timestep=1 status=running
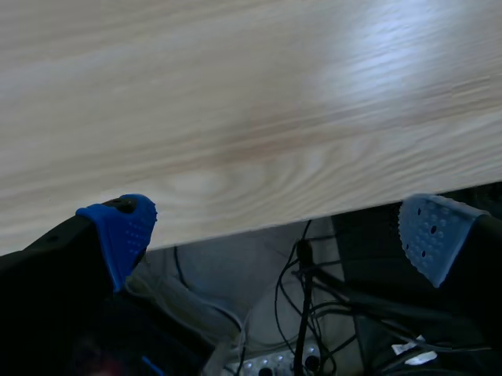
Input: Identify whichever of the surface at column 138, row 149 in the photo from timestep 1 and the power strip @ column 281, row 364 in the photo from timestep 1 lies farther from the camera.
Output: The power strip @ column 281, row 364 in the photo from timestep 1.
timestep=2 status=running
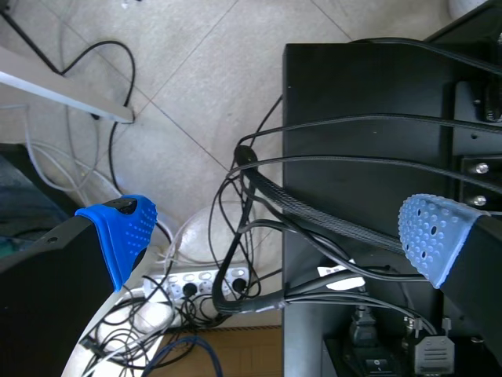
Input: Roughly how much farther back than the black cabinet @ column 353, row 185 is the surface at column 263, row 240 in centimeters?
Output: Around 52 centimetres.
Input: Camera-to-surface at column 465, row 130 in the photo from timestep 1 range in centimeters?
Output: Around 15 centimetres.
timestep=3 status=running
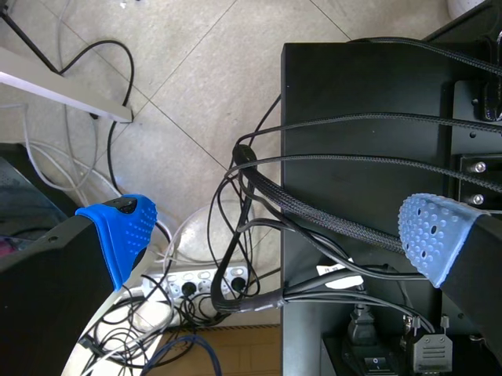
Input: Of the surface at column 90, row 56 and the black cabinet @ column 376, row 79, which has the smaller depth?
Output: The black cabinet @ column 376, row 79.
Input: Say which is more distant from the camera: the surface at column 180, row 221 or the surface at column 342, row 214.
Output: The surface at column 180, row 221.
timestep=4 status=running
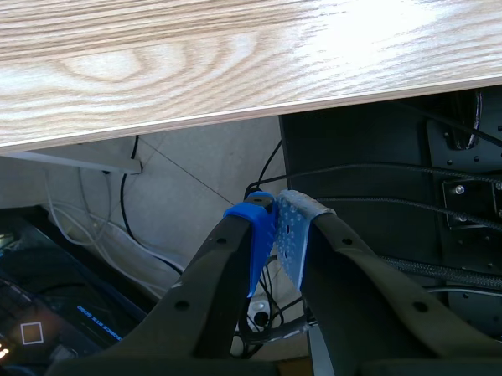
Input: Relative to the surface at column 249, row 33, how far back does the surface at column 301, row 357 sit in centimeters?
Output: Around 74 centimetres.
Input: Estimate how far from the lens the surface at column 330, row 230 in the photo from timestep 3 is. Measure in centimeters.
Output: Around 31 centimetres.
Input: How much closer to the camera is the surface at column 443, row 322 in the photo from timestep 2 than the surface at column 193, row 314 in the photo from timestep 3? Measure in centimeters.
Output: 53 centimetres.
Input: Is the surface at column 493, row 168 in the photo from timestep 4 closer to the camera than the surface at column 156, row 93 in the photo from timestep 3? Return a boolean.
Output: True
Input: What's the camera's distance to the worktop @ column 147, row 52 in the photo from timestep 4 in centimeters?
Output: Around 14 centimetres.
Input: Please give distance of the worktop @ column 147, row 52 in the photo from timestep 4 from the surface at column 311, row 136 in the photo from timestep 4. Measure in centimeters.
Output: Around 26 centimetres.
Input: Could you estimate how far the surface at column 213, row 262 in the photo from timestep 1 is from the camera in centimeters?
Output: Around 91 centimetres.
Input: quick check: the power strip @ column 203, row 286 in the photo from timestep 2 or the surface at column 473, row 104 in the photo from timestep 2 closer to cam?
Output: The surface at column 473, row 104 in the photo from timestep 2.
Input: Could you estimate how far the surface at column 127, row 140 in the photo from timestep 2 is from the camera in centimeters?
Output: Around 81 centimetres.
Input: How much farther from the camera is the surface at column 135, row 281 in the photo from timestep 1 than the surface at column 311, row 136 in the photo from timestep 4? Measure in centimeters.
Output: 55 centimetres.
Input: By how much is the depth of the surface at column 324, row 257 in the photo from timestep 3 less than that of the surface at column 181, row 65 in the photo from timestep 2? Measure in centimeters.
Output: 47 centimetres.
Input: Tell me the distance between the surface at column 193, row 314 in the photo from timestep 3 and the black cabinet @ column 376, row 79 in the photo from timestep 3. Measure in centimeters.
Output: Around 75 centimetres.
